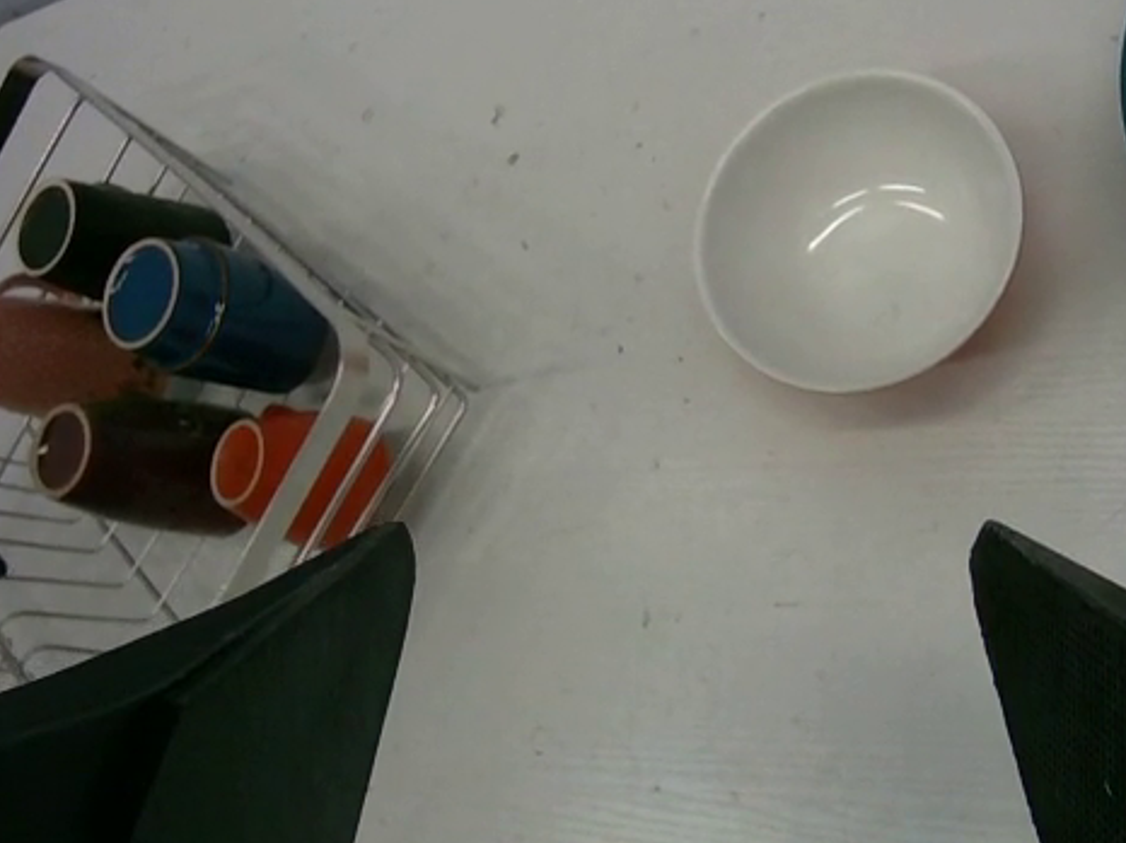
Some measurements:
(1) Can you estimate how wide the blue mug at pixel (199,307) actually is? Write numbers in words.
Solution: six centimetres
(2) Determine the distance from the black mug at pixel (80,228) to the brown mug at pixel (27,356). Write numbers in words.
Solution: seven centimetres
